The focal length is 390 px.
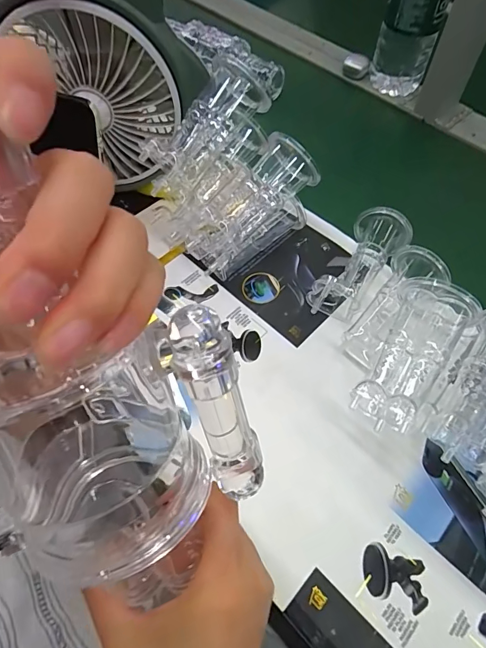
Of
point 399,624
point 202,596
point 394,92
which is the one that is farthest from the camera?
point 394,92

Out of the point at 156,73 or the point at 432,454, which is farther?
the point at 156,73

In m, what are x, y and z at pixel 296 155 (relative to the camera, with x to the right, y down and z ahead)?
(0.060, -0.179, 0.410)

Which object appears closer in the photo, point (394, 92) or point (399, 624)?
point (399, 624)

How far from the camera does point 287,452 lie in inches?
13.92

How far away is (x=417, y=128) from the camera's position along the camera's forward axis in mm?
677

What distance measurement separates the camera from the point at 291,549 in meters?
0.32

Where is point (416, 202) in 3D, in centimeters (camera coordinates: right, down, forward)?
(33.7, -23.4, 72.5)

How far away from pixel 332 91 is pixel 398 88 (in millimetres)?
118

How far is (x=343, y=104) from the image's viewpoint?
0.71 meters

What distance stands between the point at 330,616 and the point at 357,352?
22.4cm

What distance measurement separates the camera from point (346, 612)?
1.004ft

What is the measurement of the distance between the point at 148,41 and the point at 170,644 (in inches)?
18.83

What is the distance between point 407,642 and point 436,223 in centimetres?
65.3

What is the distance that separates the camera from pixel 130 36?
376 mm

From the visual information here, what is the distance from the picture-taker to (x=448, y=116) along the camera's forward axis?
603 mm

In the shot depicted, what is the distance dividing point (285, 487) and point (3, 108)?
0.32 m

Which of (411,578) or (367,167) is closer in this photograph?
(411,578)

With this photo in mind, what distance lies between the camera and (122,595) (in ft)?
0.66

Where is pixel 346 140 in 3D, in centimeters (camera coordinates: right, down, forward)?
(20.4, -35.4, 73.4)

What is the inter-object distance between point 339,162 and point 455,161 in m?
0.21

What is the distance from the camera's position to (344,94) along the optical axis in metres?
0.70

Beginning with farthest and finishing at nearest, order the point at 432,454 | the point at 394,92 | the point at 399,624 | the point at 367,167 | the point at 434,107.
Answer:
the point at 367,167, the point at 394,92, the point at 434,107, the point at 432,454, the point at 399,624
